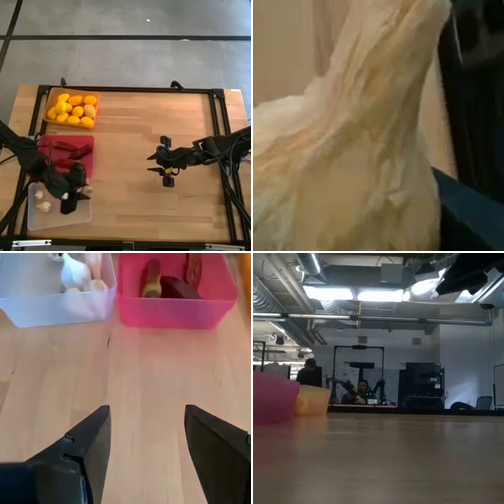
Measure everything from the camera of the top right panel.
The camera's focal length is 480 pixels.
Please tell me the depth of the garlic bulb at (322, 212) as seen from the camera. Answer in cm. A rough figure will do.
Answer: Around 7 cm.
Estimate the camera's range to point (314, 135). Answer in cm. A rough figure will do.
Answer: Around 8 cm.
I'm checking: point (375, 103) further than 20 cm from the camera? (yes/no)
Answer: No.
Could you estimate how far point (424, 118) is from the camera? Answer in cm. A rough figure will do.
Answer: Around 33 cm.
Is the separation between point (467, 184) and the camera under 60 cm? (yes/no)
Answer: Yes.
